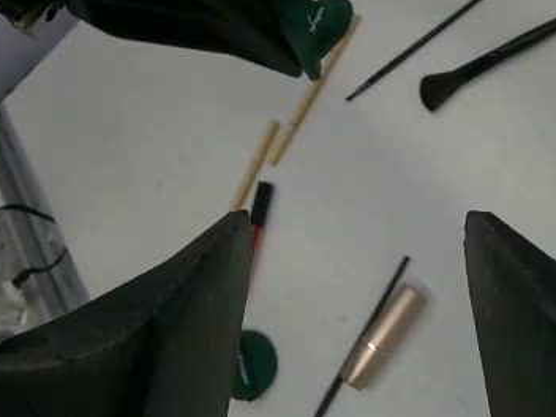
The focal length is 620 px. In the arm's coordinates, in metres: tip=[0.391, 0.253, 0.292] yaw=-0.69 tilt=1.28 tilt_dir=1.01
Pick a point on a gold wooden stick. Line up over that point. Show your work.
Gold wooden stick: at (272, 127)
Going straight down, the gripper lands at: (542, 334)
Error right in the picture ≈ -0.210 m
Error up in the picture ≈ 0.183 m
Picture right, in the arm's axes = (cos(yaw), sin(yaw)) = (cos(-0.69), sin(-0.69)) = (0.771, -0.637)
Picture up, in the arm's axes = (-sin(yaw), cos(yaw)) = (0.637, 0.771)
Move = error right × picture right + error up × picture up = -0.210 × (0.771, -0.637) + 0.183 × (0.637, 0.771) = (-0.045, 0.275) m
New position = tip + move = (0.391, 0.253) + (-0.045, 0.275) = (0.346, 0.528) m
Length of the move = √((-0.045)² + 0.275²) = 0.279 m
Lined up before the move (within 0.02 m)? 0.279 ≥ 0.02, so no
